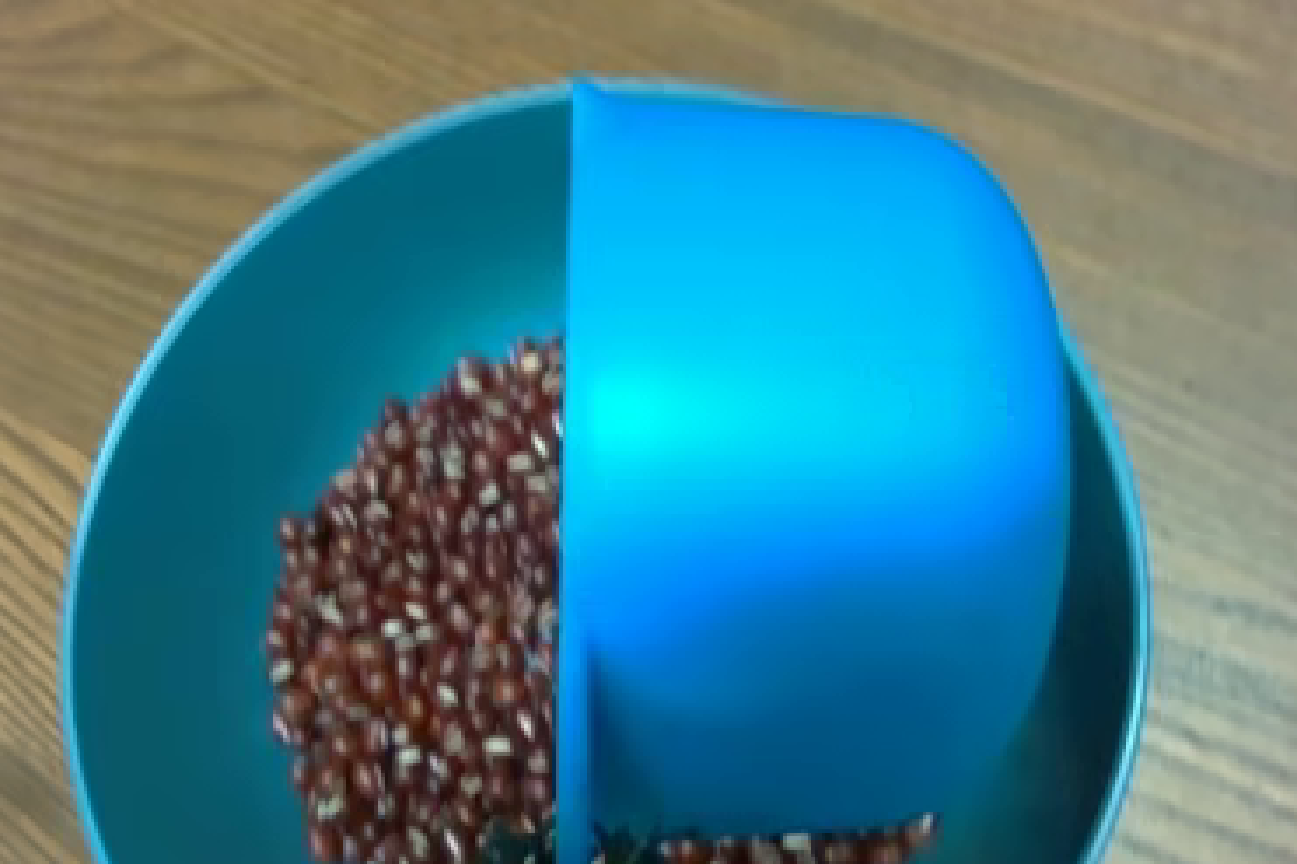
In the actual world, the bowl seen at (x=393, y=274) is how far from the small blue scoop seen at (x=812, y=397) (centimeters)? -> 13.9
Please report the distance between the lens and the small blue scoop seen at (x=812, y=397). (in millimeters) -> 96
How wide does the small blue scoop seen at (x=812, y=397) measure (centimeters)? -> 4.5
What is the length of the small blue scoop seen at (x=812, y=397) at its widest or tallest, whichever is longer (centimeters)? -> 7.1
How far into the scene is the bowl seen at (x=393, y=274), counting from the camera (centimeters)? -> 21.8
